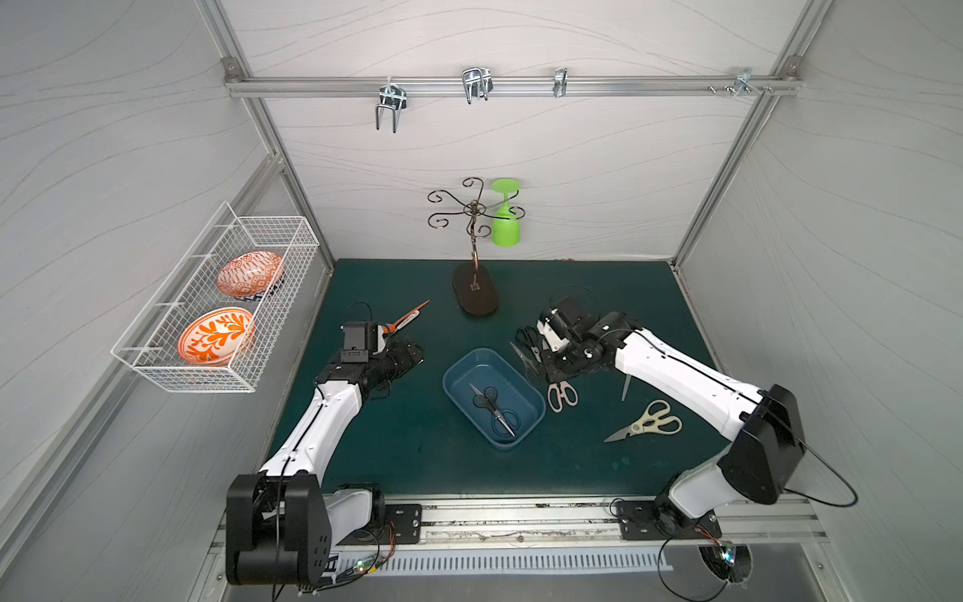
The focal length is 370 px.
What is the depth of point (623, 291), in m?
1.153
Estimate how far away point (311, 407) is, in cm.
53.1
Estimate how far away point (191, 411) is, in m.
0.688
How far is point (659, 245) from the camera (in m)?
1.228
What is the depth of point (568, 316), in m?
0.634
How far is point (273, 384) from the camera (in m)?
0.949
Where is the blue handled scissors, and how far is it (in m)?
(505, 423), 0.871 m
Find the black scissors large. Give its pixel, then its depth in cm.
(498, 416), 88.3 cm
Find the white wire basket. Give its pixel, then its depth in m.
(218, 323), 0.648 m
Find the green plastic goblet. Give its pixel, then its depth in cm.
(505, 225), 100.7 cm
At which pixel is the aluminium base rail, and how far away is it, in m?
(452, 523), 0.767 m
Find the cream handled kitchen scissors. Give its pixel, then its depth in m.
(620, 435), 0.866 m
